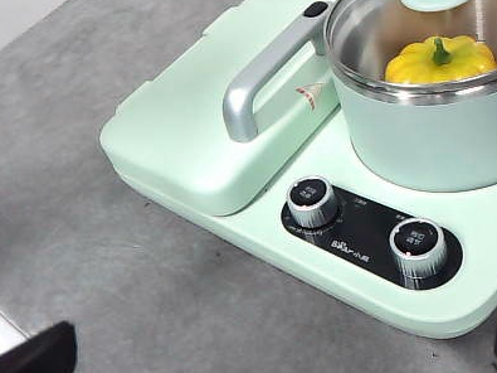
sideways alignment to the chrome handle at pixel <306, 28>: Right: 0.017 metres.
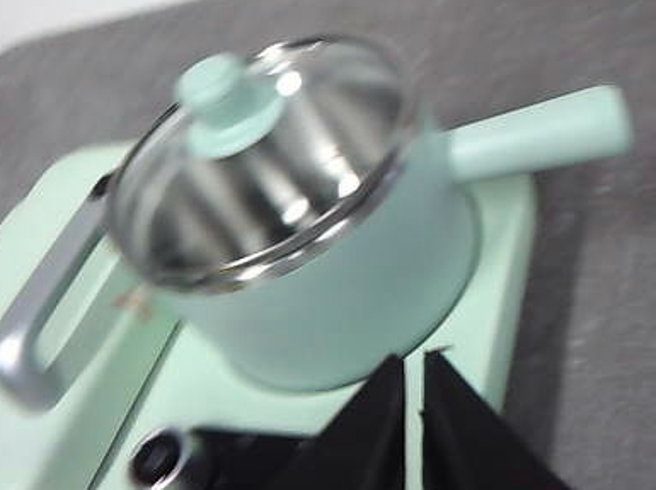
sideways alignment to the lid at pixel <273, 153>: Left: 0.063 metres.
